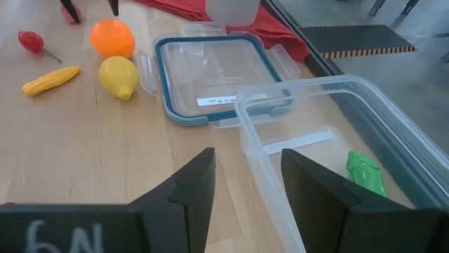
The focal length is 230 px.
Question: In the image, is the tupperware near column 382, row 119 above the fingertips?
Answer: Yes.

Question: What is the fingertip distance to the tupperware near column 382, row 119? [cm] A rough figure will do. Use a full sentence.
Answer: The gap from the gripper tips to the tupperware near column 382, row 119 is around 21 centimetres.

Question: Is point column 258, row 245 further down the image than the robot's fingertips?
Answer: Yes.

